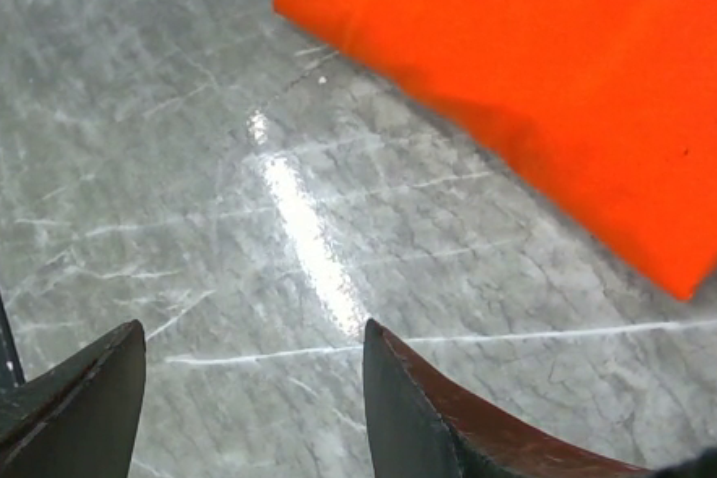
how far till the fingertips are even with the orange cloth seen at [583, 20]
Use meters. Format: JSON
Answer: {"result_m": 0.167}
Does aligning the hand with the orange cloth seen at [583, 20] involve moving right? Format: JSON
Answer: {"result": true}
